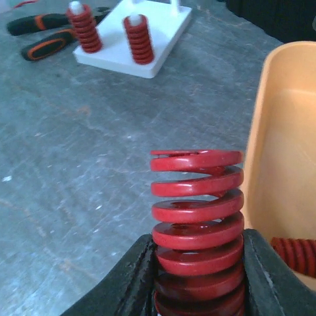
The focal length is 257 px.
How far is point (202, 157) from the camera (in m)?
0.078
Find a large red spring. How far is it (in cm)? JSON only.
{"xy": [196, 211], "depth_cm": 7.7}
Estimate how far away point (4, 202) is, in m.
0.251
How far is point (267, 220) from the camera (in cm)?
23.3
